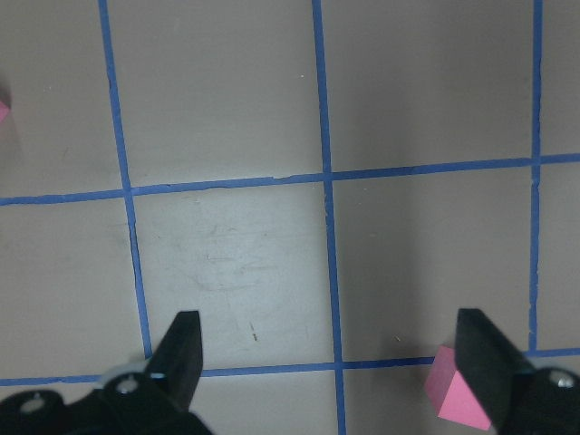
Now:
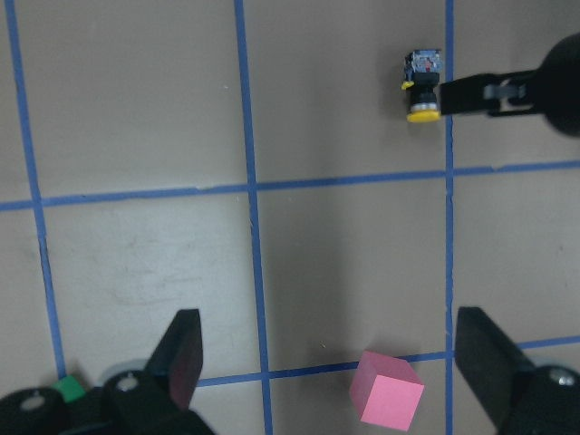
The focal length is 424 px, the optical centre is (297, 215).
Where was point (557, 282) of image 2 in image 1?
out of view
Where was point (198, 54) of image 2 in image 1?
[277, 47]
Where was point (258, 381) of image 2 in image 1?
[332, 371]
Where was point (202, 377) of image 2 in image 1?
[277, 364]
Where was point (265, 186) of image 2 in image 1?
[341, 175]
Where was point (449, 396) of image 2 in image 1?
hidden
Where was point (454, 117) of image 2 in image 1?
[542, 101]
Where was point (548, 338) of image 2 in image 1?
out of view
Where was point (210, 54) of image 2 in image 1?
[288, 46]
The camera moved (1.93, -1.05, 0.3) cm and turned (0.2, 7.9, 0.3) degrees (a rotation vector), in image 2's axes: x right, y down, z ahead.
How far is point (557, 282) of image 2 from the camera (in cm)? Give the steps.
Match in image 1: out of view, so can't triangulate
Depth ≈ 55.1 cm
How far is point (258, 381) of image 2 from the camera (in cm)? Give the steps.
Match in image 1: (332, 371)
Lens distortion: small
Corrected for the turn = (332, 371) rotated by (-0.2, -7.9, -0.3) degrees = (274, 372)
Shift in x = 274 - 258 = 16 px
Pixels from centre = 274 - 297 = -23 px
Depth = (focal length · move right - pixels from centre · move ahead) / shift = (424 · 1.93 - (-23) · 0.3) / 16 = (818.32 - (-6.9)) / 16 = 825.22 / 16 = 51.6 cm
